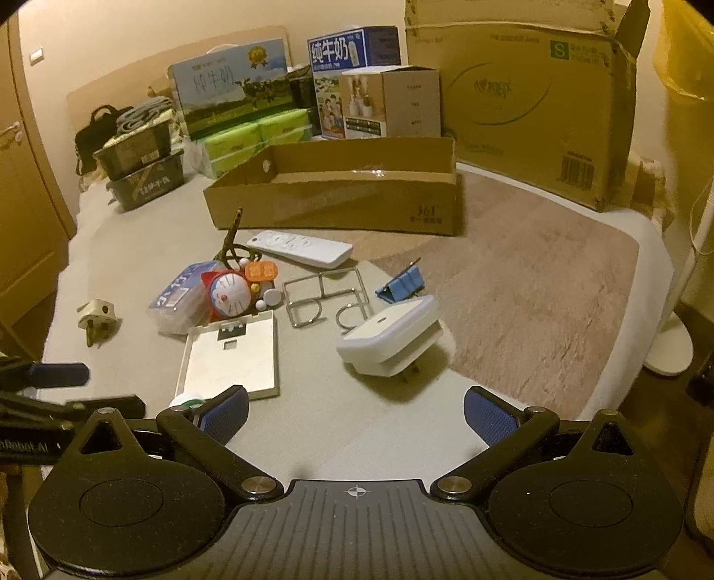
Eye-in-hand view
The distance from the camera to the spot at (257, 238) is 15.8 inches.
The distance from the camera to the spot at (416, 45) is 18.7 inches.
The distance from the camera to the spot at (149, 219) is 21.6 inches.
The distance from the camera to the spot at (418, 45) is 18.6 inches.
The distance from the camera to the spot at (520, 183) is 19.0 inches.
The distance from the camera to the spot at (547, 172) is 17.1 inches.
